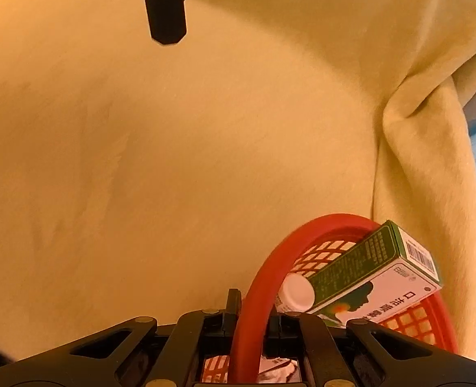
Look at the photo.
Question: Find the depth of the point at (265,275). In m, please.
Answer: 0.103

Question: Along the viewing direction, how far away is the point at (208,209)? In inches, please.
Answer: 8.7

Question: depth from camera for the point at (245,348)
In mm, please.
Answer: 78

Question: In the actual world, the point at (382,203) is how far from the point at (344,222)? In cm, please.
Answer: 22.5

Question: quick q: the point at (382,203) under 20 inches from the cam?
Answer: yes

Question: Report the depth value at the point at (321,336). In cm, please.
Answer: 7.2

